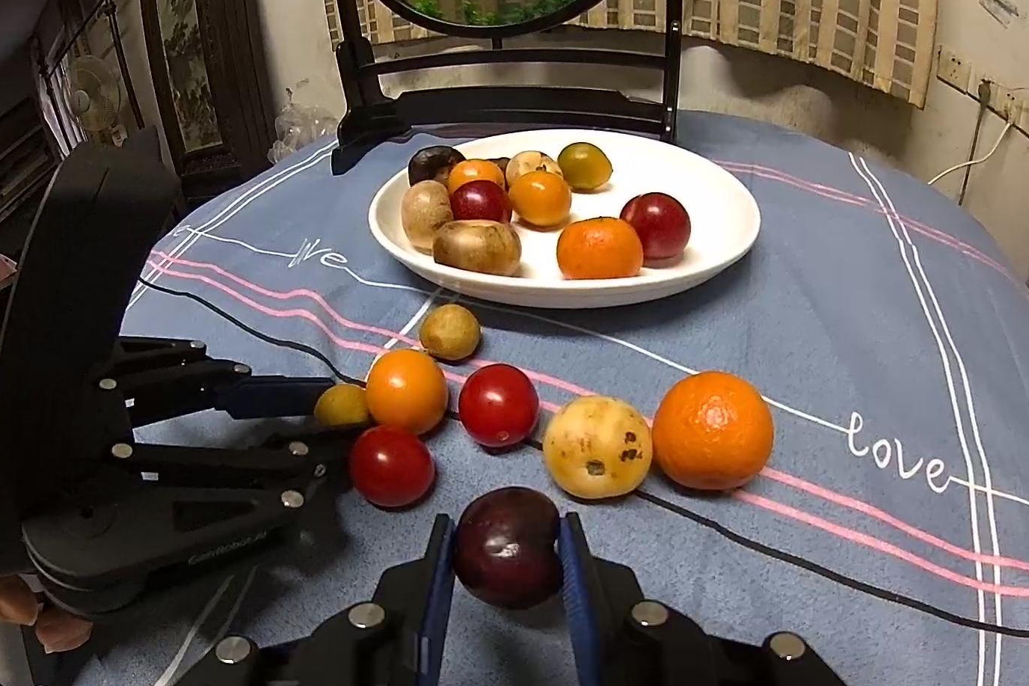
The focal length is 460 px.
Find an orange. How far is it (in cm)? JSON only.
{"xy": [713, 424], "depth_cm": 14.0}
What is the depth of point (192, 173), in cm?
128.7
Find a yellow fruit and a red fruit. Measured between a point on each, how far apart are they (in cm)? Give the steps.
Yellow fruit: pixel (597, 444), depth ~ 14.7 cm
Red fruit: pixel (393, 471), depth ~ 15.8 cm
Gap across the image ~ 7.0 cm
Depth gap = 15.8 - 14.7 = 1.1 cm
Distance = sqrt(gap across the image**2 + depth gap**2) = sqrt(7.0**2 + 1.1**2) = 7.1 cm
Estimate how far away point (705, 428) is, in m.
0.14
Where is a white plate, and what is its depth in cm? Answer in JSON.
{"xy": [725, 218], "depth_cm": 25.7}
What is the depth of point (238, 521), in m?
0.10
